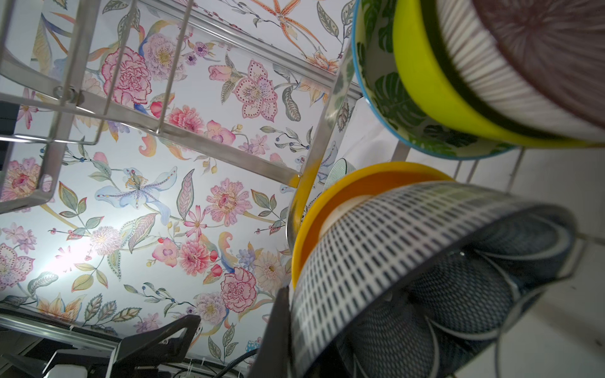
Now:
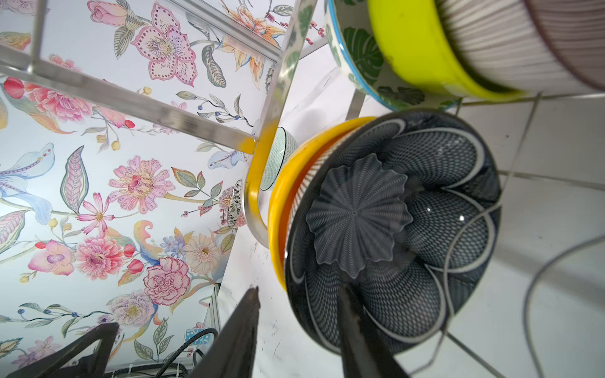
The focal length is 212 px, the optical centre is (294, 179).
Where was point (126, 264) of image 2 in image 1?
[210, 267]
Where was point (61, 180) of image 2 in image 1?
[178, 193]
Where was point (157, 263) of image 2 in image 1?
[232, 271]
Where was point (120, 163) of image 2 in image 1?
[215, 184]
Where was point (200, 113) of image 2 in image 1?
[277, 144]
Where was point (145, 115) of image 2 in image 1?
[220, 155]
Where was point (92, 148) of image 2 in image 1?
[199, 171]
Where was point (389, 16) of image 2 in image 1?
[410, 71]
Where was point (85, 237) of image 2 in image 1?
[186, 239]
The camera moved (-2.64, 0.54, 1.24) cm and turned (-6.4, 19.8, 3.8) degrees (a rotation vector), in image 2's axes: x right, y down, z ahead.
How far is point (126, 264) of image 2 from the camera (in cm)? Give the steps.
Match in image 1: (210, 267)
Lens distortion: small
With the camera's turn undone = (210, 267) rotated by (6.4, -19.8, -3.8) degrees = (121, 265)
Disparity in x = 121 − 126 = -5 px, too small to triangulate
Depth ≈ 61.8 cm
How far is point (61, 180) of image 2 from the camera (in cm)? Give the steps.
Match in image 1: (178, 193)
Lens distortion: small
With the camera's turn undone = (178, 193) rotated by (6.4, -19.8, -3.8) degrees = (56, 183)
Disparity in x = 56 − 61 = -5 px, too small to triangulate
Depth ≈ 52.1 cm
